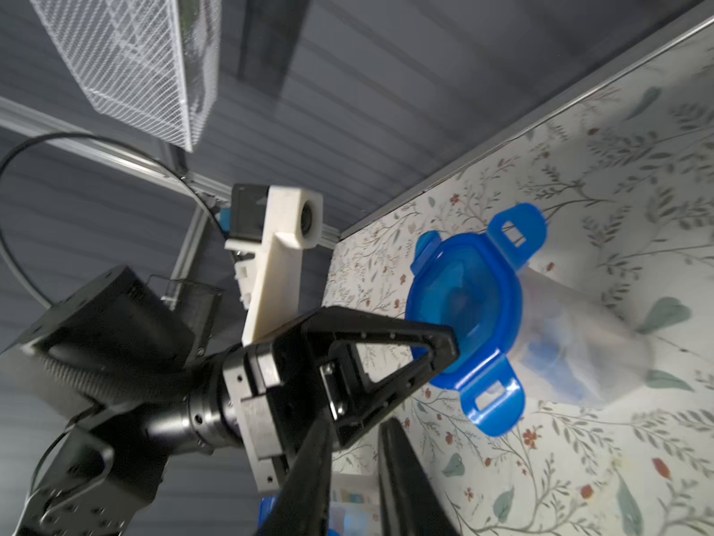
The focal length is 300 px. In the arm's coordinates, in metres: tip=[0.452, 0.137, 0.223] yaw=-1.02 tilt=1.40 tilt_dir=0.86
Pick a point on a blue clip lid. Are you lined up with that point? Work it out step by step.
Blue clip lid: pixel (468, 316)
Going straight down, the gripper lands at: (693, 498)
Gap right in the image ≈ -0.001 m
Gap up in the image ≈ 0.064 m
Image right, in the arm's axes = (cos(yaw), sin(yaw)) = (cos(-1.02), sin(-1.02)) = (0.523, -0.852)
Image up, in the arm's axes = (-sin(yaw), cos(yaw)) = (0.852, 0.523)
Move = gap right × image right + gap up × image up = -0.001 × (0.523, -0.852) + 0.064 × (0.852, 0.523) = (0.054, 0.034) m
Goal = tip + move = (0.452, 0.137) + (0.054, 0.034) = (0.506, 0.171) m
Length of the move = √(0.054² + 0.034²) = 0.064 m
Lined up (within 0.02 m)? 0.064 ≥ 0.02, so no
